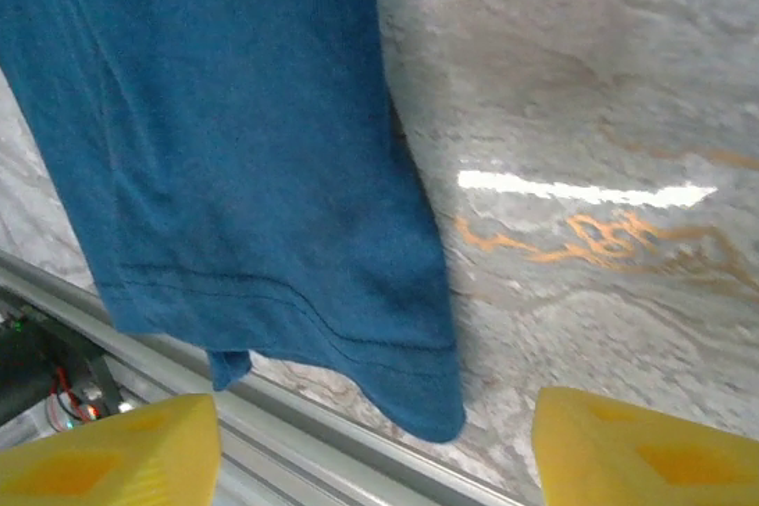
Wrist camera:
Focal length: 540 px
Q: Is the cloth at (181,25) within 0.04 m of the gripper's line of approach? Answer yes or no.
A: No
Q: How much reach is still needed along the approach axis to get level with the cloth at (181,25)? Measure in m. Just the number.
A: 0.077
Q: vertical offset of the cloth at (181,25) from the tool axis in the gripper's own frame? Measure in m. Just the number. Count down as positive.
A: -0.056
